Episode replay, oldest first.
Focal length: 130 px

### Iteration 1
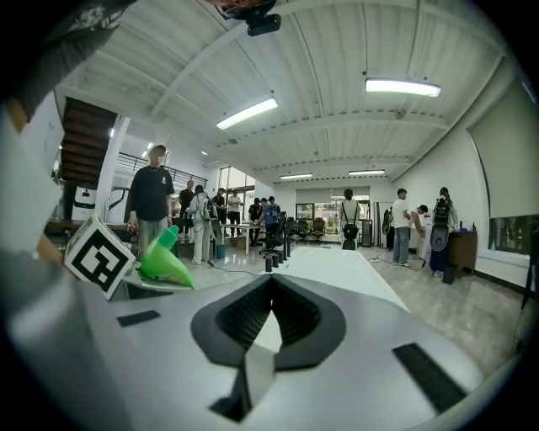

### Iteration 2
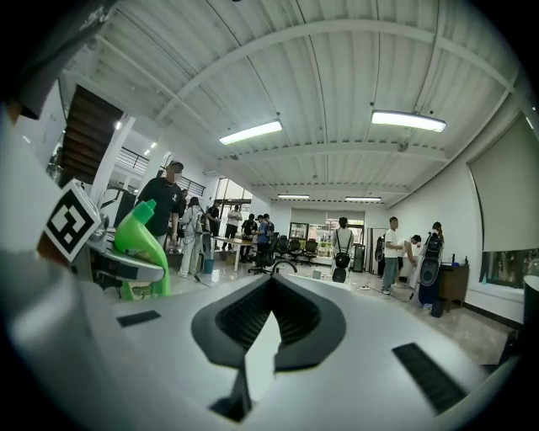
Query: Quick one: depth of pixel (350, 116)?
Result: 1.51 meters.
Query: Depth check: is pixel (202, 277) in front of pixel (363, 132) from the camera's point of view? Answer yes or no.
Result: No.
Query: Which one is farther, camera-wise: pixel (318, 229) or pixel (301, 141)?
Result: Pixel (318, 229).
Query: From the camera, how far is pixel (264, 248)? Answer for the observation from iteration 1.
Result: 4.00 meters.
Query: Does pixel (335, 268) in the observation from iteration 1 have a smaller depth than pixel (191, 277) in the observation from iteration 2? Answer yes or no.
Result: Yes.
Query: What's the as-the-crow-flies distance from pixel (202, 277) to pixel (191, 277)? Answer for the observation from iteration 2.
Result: 0.23 meters.
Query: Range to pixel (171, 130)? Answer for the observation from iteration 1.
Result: 2.12 meters.
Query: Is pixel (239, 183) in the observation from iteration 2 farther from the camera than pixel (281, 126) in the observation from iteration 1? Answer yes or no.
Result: Yes.
